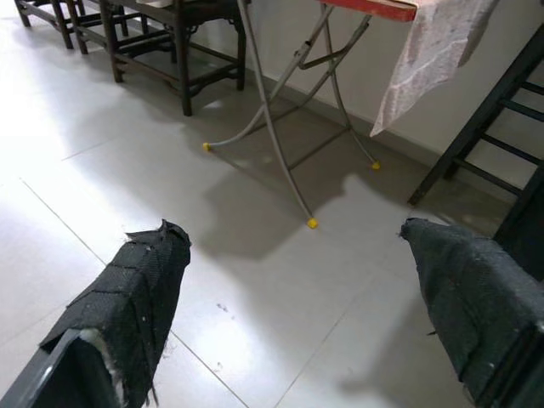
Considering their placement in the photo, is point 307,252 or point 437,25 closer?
point 437,25

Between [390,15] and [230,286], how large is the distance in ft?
2.460

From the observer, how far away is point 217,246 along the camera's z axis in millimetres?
1062

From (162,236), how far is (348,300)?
0.957 meters

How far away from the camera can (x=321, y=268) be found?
104.7 centimetres

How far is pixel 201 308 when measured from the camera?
0.917 m

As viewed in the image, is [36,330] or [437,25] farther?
[36,330]

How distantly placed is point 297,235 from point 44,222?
2.573ft

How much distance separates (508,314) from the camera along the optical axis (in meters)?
0.063

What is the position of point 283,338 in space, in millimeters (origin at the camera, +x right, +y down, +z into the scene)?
(19, 349, 884)

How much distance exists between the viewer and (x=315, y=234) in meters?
1.140

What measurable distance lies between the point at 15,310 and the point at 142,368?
1.025 meters

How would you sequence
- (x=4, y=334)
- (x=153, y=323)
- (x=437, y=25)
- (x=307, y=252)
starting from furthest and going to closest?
1. (x=307, y=252)
2. (x=4, y=334)
3. (x=437, y=25)
4. (x=153, y=323)

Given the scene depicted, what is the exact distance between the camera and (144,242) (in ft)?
0.272

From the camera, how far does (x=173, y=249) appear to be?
8.6 centimetres

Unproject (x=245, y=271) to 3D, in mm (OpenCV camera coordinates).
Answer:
(-90, 202, 1009)

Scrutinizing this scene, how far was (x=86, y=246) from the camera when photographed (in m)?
1.013

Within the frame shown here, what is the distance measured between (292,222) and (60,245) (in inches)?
27.79

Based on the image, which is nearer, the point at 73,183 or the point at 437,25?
the point at 437,25

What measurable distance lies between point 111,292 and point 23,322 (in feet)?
3.298

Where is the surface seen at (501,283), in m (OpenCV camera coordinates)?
(0.044, 0.016, 0.067)

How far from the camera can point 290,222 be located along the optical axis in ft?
3.827

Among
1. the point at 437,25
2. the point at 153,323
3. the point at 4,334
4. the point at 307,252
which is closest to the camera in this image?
the point at 153,323
